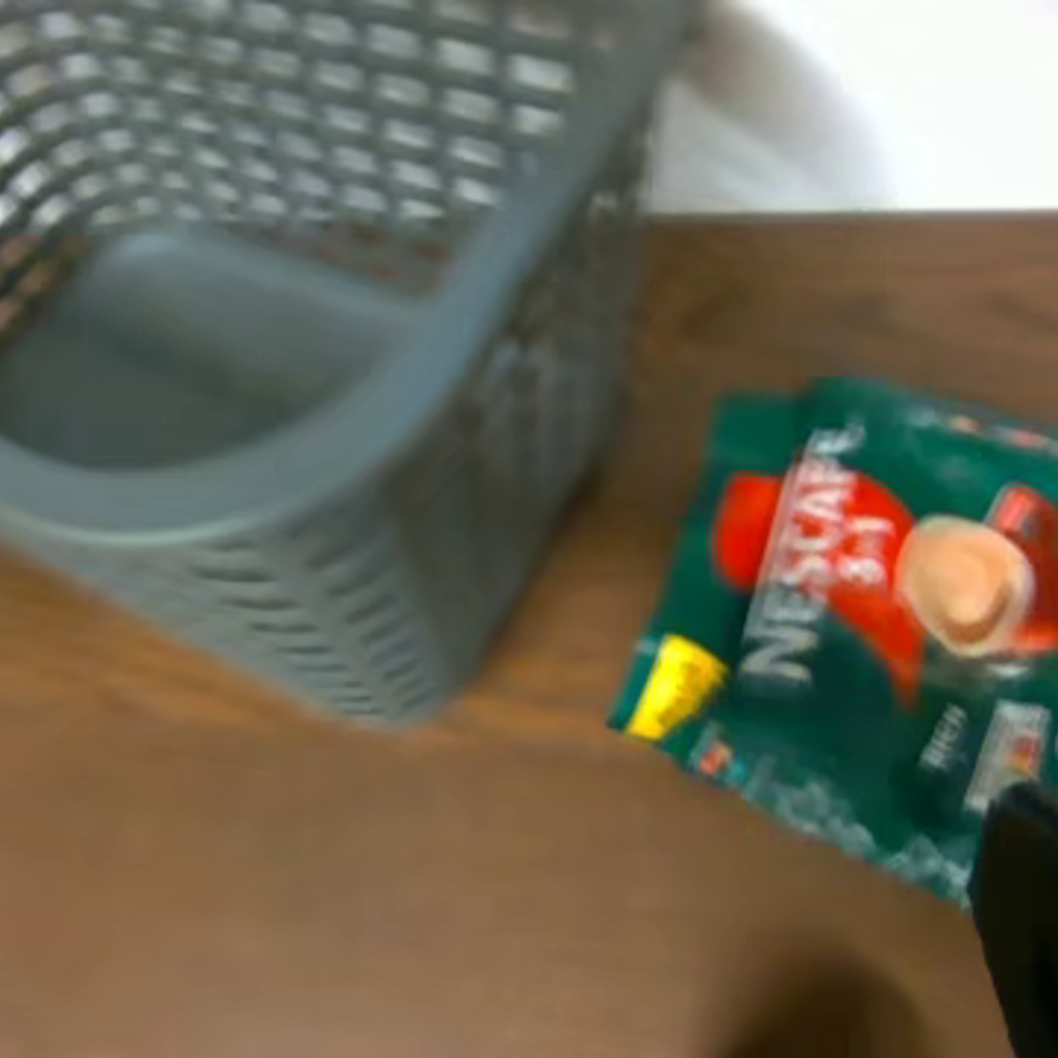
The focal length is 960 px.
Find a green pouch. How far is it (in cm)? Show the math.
Location: (924, 645)
Edge pixels: (908, 878), (1021, 424)
Size in pixels = √((1021 - 908)² + (878 - 424)²) = 468 px
Actual size ≈ 19.4 cm
Depth = focal length × actual size / size in pixels = 960 × 19.4 / 468 = 39.8 cm
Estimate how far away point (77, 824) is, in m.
0.45
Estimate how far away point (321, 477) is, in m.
0.19
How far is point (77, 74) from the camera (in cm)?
52.4
